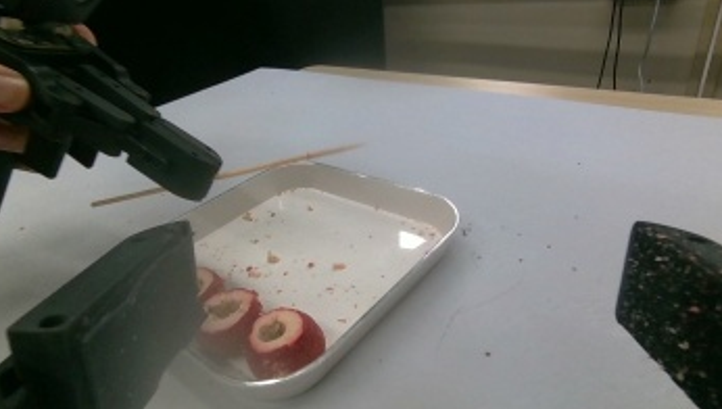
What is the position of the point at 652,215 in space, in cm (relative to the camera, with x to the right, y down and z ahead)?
(15.8, 0.6, 24.3)

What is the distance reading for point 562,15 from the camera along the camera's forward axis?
4.387 feet

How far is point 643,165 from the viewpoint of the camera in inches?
11.40

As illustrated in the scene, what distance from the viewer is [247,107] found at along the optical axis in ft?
1.696

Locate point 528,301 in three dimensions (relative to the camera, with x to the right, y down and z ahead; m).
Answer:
(0.075, 0.044, 0.202)

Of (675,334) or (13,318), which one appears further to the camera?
(13,318)

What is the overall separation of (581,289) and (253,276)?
0.161 metres

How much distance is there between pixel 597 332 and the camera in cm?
18.2

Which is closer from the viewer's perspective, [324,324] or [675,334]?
[675,334]

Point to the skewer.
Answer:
(276, 163)

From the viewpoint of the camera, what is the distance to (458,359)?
0.181 metres

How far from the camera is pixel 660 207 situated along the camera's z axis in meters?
0.249

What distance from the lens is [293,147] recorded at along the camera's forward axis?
0.398m

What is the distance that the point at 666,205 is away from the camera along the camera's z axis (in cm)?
25.0

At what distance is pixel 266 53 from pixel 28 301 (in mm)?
1101

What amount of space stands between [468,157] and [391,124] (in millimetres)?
101

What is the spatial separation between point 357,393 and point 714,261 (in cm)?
13.5

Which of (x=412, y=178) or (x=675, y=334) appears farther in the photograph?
(x=412, y=178)
